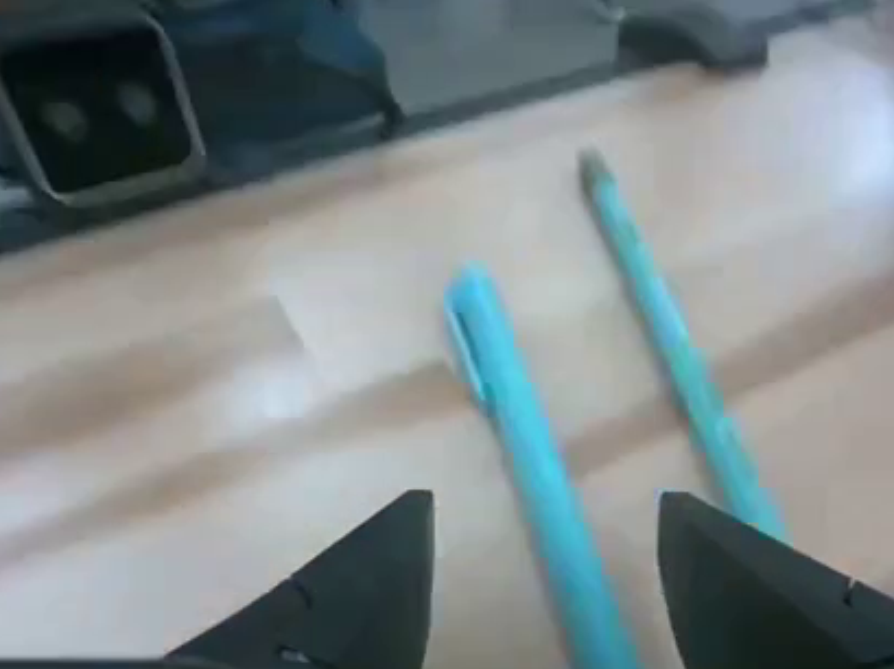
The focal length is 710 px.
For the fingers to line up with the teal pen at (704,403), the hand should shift 4 cm to the right.
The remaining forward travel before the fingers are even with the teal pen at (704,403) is 4 cm.
